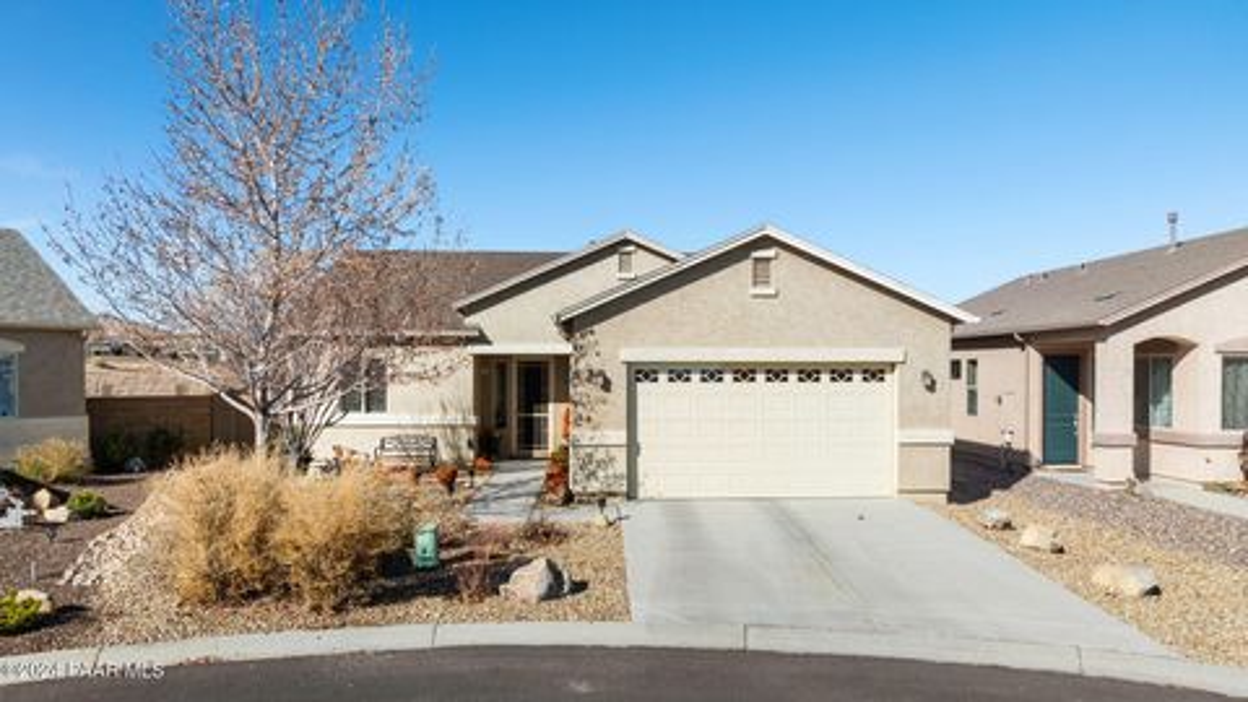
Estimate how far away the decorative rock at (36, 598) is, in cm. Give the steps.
Edges: (18, 591), (54, 608)
Real span ≈ 38.8 cm
Apparent span = sqrt((54 - 18)^2 + (608 - 591)^2) = 40 px
Focal length ≈ 770 px
Depth = focal length * real span / apparent span = 770 * 38.8 / 40 = 746.9 cm
